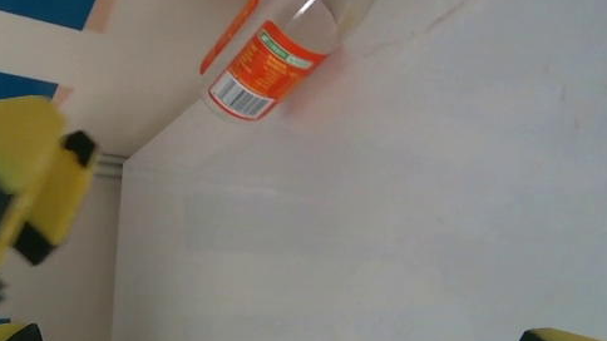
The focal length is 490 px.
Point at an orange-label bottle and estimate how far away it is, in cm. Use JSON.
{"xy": [271, 64], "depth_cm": 28.8}
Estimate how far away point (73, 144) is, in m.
0.272
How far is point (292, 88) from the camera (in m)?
0.313
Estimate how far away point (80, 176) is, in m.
0.273
